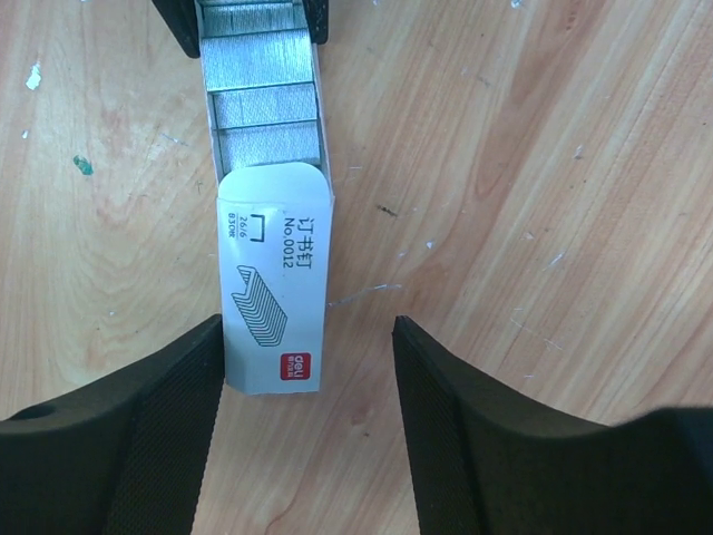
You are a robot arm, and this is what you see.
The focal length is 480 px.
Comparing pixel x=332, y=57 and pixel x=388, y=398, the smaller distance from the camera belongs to pixel x=332, y=57.
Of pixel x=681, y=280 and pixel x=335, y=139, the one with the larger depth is pixel x=681, y=280.
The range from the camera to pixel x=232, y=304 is 12.4 centimetres.
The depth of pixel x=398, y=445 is 17.2 centimetres.
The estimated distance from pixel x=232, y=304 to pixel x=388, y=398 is 6.9 centimetres.
